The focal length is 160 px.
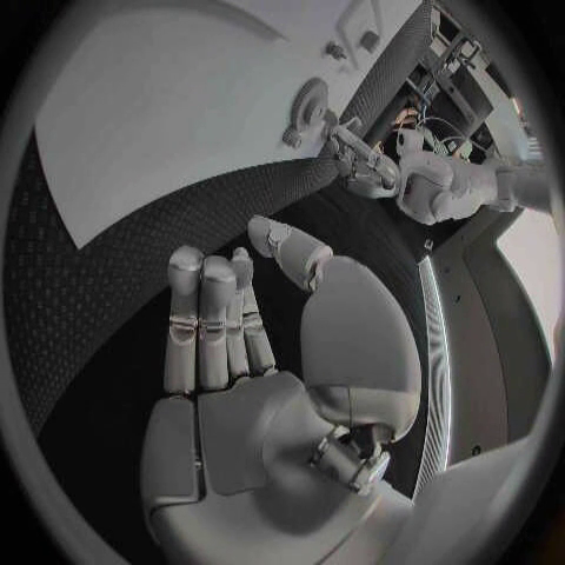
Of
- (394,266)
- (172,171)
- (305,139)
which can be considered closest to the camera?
(172,171)

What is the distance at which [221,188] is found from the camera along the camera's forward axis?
164mm

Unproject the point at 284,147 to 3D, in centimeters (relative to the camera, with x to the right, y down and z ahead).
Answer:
(0.9, -15.1, 19.3)

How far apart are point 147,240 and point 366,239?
2016 mm

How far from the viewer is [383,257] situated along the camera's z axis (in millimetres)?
1670

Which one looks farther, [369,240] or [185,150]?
[369,240]

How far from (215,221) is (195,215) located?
0.141 feet

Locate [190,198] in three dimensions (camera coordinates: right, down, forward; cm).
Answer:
(-8.6, -6.6, 13.4)

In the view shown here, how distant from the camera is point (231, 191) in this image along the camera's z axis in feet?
0.596

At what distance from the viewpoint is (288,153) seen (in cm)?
21.5

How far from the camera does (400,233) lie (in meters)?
1.772

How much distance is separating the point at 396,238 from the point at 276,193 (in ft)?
7.458

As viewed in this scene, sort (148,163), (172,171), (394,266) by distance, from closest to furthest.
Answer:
(148,163) < (172,171) < (394,266)

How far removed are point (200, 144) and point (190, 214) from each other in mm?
68

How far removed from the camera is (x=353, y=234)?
167.8 centimetres

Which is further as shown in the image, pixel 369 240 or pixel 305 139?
pixel 369 240

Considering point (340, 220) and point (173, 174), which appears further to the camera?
point (340, 220)

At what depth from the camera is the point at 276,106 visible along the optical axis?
123 millimetres

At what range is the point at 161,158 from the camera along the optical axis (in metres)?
0.079

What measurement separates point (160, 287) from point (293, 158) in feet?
0.860

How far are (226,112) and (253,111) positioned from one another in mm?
30

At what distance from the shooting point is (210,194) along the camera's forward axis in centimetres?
15.5

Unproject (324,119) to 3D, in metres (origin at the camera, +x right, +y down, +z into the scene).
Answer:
(0.073, -0.204, 0.193)
